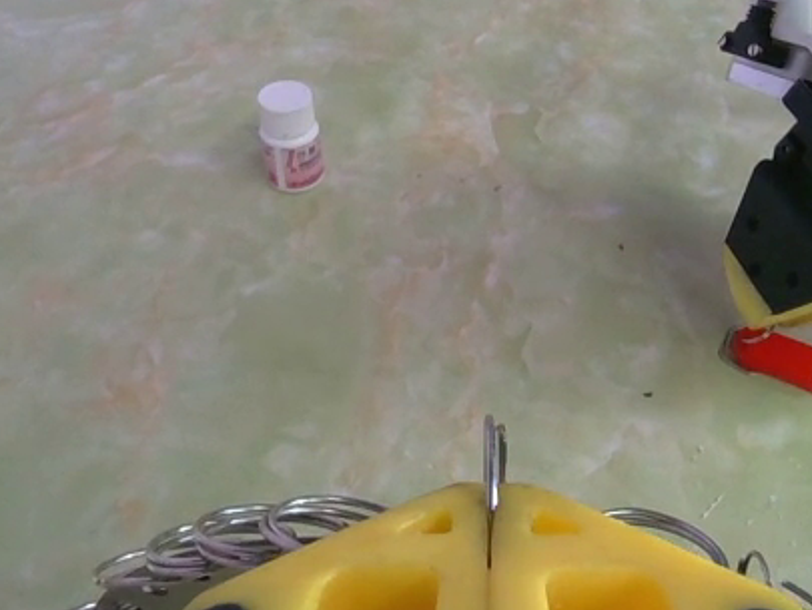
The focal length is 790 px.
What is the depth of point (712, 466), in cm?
30.7
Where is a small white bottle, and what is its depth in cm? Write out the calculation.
Pixel: (287, 115)
Edge pixels: (279, 81), (299, 191)
Span in the image = sqrt((299 - 279)^2 + (191 - 81)^2) = 112 px
Actual span: about 5.6 cm
Depth = focal length * actual span / span in the image = 790 * 5.6 / 112 = 39.5 cm
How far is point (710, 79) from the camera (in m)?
0.498
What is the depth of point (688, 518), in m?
0.291
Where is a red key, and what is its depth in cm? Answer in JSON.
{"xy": [776, 356], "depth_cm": 33.6}
